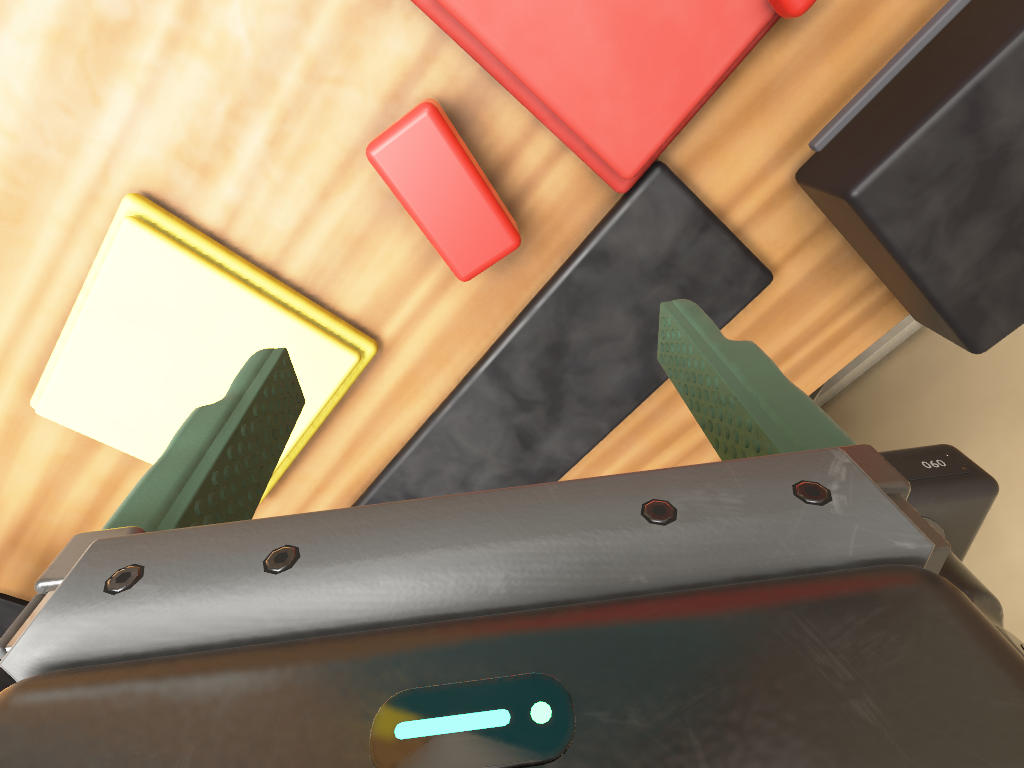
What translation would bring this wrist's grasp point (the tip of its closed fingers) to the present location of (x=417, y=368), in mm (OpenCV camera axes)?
(-80, -5, 347)

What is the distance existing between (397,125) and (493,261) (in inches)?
4.48

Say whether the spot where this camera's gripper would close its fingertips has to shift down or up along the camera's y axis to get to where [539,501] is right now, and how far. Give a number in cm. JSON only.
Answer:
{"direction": "down", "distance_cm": 2.6}

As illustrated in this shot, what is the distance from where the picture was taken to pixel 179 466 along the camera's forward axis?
0.110 m

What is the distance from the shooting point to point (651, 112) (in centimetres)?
37.6

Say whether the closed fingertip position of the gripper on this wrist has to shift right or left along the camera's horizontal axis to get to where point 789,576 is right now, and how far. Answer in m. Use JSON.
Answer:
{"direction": "right", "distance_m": 0.043}

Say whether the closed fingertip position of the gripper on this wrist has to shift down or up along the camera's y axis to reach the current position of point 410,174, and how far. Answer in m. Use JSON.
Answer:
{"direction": "up", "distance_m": 0.137}

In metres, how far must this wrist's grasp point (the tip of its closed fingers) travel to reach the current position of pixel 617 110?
0.291

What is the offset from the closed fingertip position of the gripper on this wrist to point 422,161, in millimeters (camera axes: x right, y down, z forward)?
(-52, -144, 205)

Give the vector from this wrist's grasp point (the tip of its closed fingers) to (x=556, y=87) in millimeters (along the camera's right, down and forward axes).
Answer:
(41, -193, 200)

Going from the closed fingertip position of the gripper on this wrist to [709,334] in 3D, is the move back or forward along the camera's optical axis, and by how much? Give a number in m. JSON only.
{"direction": "back", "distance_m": 0.026}

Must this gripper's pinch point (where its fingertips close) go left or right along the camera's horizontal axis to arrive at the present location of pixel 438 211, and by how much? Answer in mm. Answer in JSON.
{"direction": "left", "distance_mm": 43}

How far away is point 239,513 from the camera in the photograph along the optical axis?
0.119m

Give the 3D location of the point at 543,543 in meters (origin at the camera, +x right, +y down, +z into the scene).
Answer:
(0.004, 0.021, 0.068)

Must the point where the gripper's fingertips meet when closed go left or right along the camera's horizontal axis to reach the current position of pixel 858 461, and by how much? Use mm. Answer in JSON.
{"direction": "right", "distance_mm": 70}

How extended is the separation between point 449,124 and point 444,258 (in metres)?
0.093

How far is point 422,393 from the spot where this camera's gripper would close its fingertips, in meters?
0.370

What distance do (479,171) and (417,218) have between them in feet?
0.185

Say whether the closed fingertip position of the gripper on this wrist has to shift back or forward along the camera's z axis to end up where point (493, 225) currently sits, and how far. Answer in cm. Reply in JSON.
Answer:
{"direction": "forward", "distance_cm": 23.2}

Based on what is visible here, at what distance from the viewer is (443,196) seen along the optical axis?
38.1 centimetres
